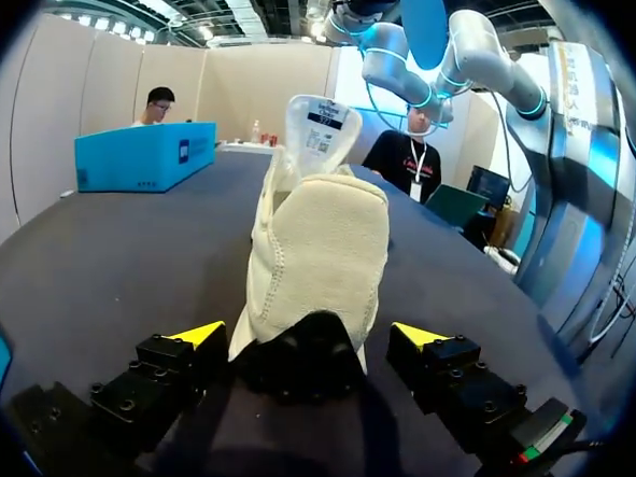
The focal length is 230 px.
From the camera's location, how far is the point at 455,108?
1862mm

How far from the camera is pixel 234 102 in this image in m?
2.10

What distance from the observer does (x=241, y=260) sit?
0.23 m

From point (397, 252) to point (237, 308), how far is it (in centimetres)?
23.3

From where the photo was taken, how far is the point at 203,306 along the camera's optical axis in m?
0.17

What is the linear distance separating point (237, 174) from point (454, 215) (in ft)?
3.18

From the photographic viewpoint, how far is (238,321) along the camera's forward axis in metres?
0.15

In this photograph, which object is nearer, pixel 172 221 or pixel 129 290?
pixel 129 290

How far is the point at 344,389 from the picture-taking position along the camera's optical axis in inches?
4.83

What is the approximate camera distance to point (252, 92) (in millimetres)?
2040

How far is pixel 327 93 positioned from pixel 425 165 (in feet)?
4.57

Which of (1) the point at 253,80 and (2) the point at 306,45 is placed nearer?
(2) the point at 306,45

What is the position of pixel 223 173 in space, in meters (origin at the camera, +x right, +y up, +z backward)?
(-0.252, 0.174, -0.555)

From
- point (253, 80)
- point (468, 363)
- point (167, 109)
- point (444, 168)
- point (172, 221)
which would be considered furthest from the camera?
point (444, 168)

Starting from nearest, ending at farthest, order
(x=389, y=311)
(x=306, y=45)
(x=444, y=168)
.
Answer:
(x=389, y=311)
(x=306, y=45)
(x=444, y=168)

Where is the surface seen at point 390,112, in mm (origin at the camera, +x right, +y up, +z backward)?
(621, 1070, -1659)

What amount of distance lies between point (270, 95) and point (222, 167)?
6.388 ft

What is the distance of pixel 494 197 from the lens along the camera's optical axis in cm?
188.0

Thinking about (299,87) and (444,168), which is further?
(444,168)

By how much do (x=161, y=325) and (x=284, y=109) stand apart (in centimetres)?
244.8

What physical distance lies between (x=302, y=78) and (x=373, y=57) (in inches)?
80.26

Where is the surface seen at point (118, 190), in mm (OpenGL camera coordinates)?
(-435, 108, -348)

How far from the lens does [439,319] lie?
19.7 centimetres
